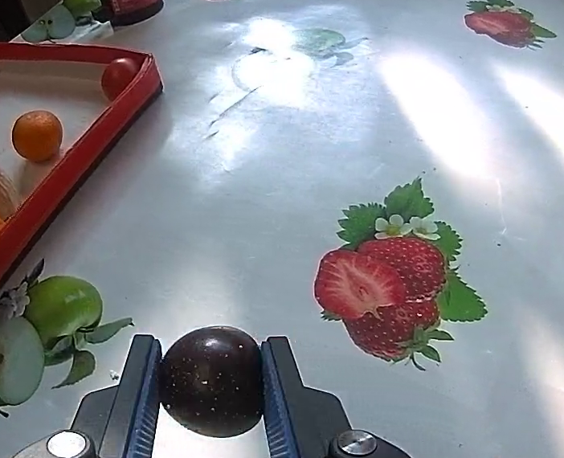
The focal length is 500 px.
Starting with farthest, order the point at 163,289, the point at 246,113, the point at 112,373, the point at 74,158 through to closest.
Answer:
the point at 246,113
the point at 74,158
the point at 163,289
the point at 112,373

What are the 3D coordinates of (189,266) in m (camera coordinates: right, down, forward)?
(-0.044, 0.018, 0.232)

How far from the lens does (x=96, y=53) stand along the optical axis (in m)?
0.336

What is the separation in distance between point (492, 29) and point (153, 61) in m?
0.257

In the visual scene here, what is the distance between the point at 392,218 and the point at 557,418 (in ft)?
0.395

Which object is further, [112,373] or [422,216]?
[422,216]

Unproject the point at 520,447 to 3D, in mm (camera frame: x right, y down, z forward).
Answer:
(92, 80, 157)

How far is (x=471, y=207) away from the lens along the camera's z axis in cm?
23.2

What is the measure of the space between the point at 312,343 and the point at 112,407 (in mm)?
120

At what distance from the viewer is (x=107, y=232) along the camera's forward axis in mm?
254

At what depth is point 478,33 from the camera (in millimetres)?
335

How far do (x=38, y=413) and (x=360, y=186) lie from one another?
188 millimetres

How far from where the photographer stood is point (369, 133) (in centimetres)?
27.5

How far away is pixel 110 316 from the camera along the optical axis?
0.715 feet

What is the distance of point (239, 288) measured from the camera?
0.723 ft

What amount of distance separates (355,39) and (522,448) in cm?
29.2

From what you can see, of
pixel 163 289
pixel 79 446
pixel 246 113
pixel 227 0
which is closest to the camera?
pixel 79 446

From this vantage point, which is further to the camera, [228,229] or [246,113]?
[246,113]

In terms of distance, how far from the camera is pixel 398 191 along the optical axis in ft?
0.801

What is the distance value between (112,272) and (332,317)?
0.111m

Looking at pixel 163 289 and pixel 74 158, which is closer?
pixel 163 289

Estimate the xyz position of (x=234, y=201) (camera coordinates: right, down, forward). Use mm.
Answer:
(-25, -14, 256)

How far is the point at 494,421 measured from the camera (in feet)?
0.543
